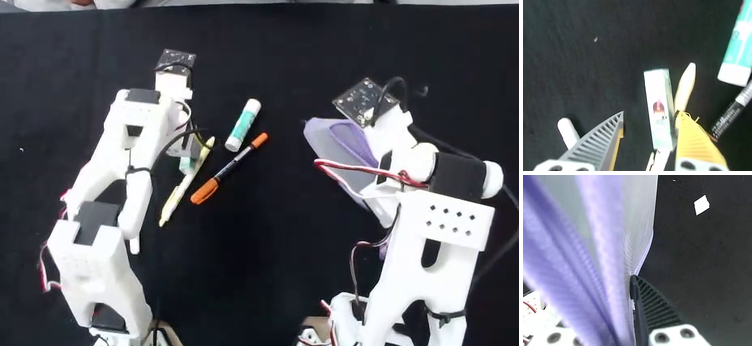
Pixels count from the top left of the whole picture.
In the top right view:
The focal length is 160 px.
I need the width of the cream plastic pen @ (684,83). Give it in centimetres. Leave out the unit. 1.2
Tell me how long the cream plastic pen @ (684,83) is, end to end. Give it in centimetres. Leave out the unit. 4.2
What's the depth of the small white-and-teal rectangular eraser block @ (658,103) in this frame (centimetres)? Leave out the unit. 13.1
